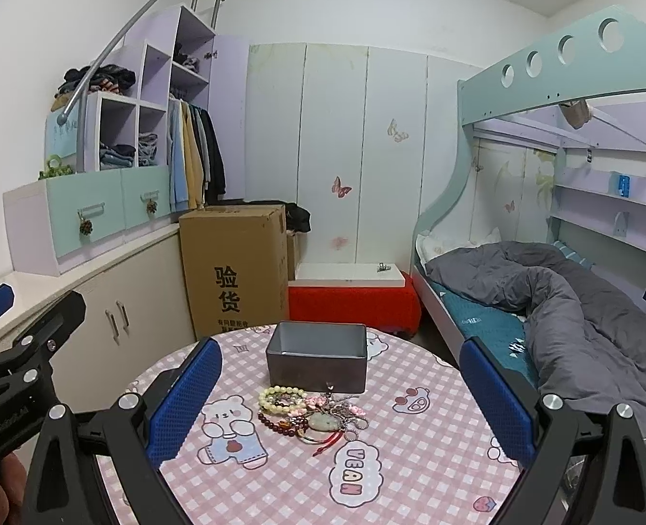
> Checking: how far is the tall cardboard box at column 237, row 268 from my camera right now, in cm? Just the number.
124.5
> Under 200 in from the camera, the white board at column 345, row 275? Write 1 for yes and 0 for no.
1
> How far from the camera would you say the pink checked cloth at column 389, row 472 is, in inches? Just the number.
10.7
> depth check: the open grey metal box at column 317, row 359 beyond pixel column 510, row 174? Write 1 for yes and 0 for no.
0
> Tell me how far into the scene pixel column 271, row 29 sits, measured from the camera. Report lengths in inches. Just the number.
59.0
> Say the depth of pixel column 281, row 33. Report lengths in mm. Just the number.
1510
